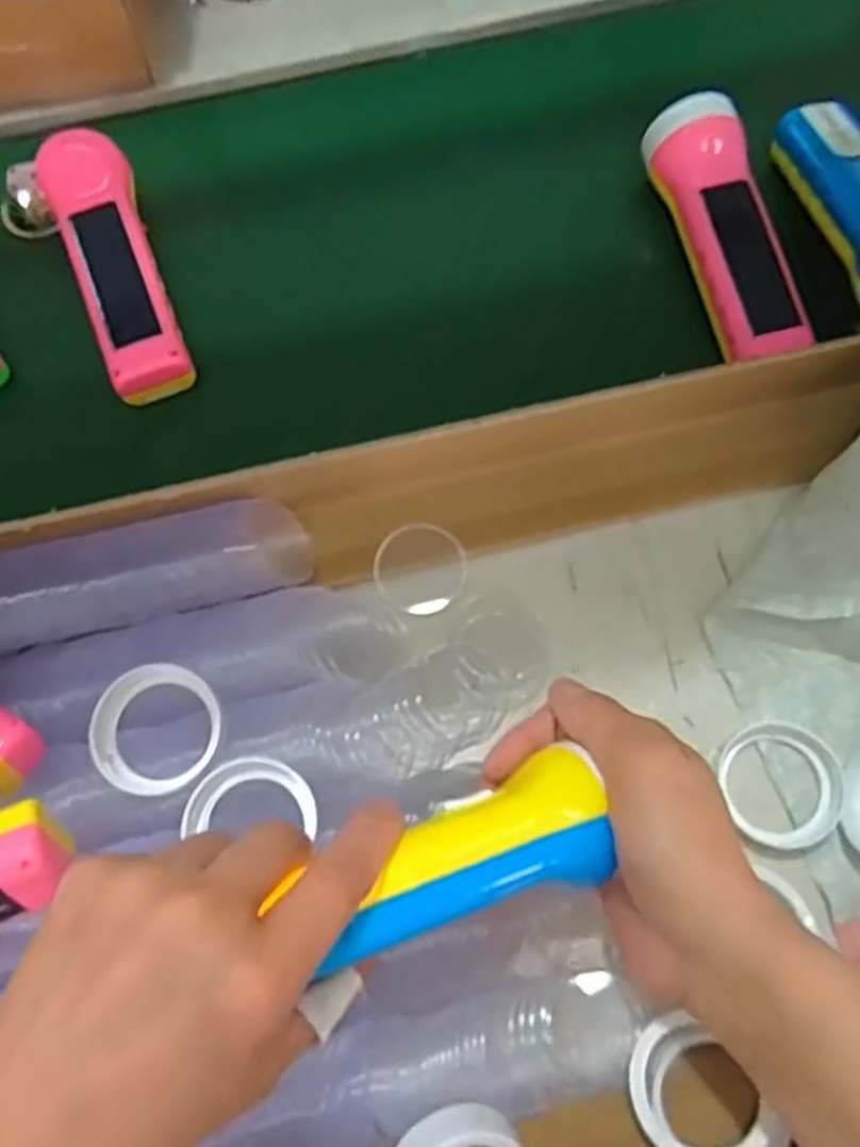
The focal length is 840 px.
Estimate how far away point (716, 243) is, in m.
0.44
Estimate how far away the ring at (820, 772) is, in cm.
37.3
